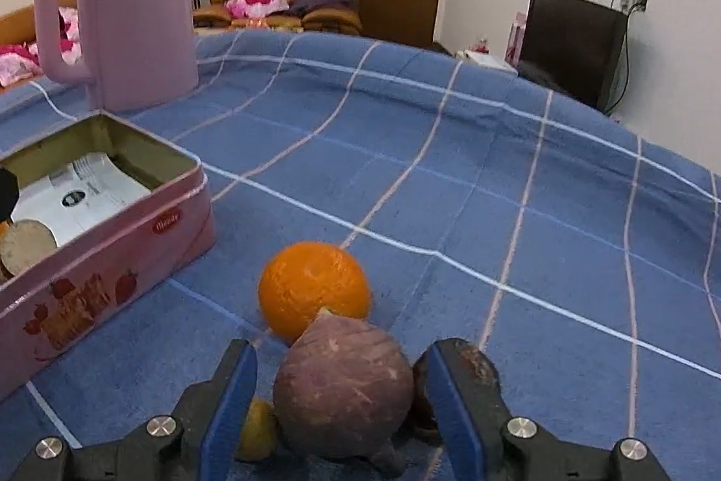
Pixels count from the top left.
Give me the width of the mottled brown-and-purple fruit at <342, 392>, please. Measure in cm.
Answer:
I'd say 4.1 cm.
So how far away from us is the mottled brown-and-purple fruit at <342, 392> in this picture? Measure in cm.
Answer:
Its depth is about 10.6 cm.
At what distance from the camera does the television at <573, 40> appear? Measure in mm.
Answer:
1303 mm, roughly.
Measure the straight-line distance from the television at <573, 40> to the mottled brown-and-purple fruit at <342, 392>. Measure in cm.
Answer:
I'd say 179.9 cm.
